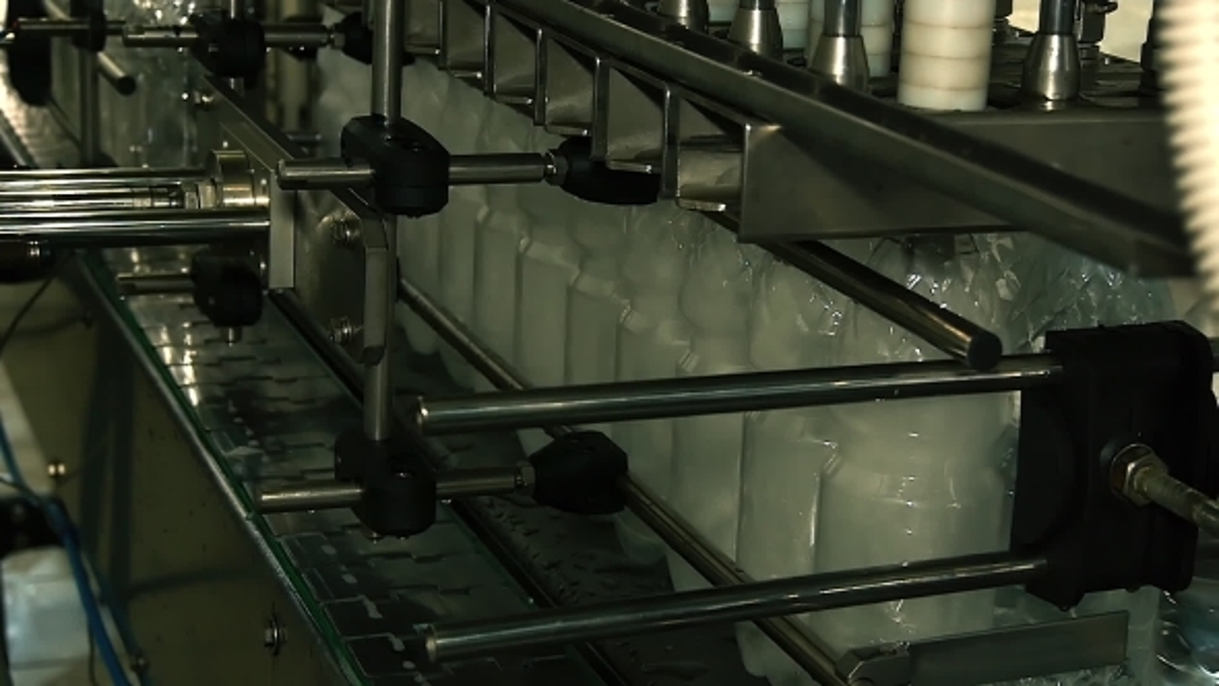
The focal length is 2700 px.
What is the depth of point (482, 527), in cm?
154.1
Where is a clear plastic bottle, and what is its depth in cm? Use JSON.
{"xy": [914, 461], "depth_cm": 126.0}
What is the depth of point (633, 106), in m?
1.175
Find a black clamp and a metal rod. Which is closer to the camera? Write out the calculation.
Black clamp: pixel (399, 164), depth ≈ 128.0 cm
Metal rod: pixel (726, 393), depth ≈ 111.6 cm
Depths: 111.6 < 128.0
Answer: metal rod
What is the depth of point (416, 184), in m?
1.284
